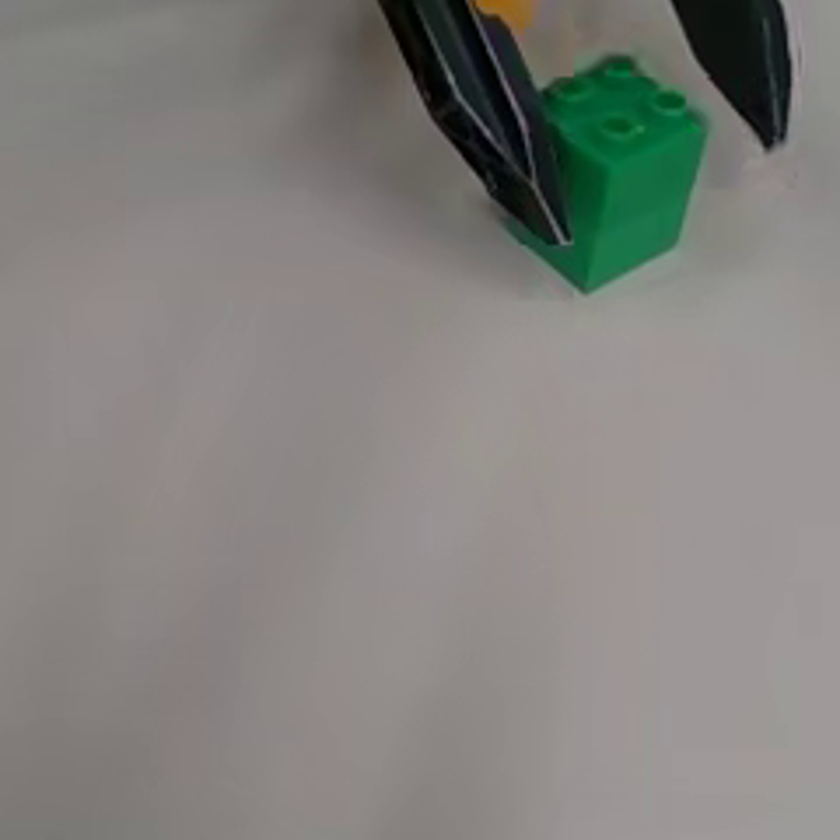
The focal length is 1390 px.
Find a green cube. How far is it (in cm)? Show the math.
Location: (624, 134)
Edge pixels: (588, 287), (636, 64)
Size in the image = √((636 - 588)² + (287 - 64)²) = 228 px
Physical size ≈ 5.3 cm
Distance = focal length · physical size / size in the image = 1390 · 5.3 / 228 = 32.3 cm
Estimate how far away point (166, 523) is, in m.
0.28
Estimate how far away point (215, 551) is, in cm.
27.2
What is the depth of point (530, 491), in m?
0.28
